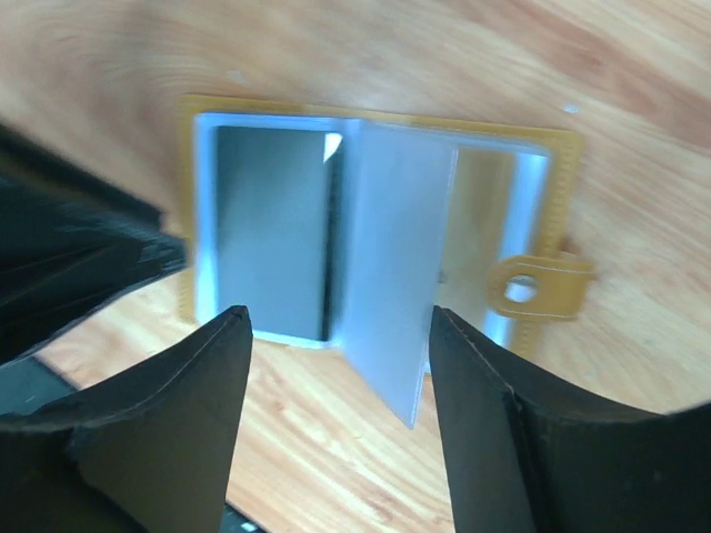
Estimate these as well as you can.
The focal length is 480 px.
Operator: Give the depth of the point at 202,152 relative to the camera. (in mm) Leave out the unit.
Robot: 195
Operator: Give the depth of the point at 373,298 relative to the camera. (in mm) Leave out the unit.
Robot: 188
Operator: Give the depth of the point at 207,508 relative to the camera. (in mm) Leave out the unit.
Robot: 101
